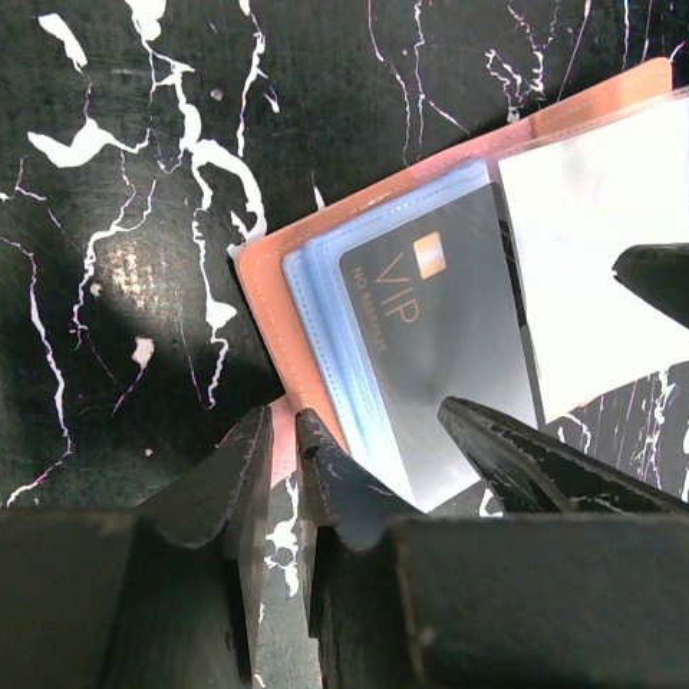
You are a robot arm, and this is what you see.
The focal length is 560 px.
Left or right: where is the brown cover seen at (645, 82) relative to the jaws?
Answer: right
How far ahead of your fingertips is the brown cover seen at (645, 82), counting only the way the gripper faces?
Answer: 9.7 cm
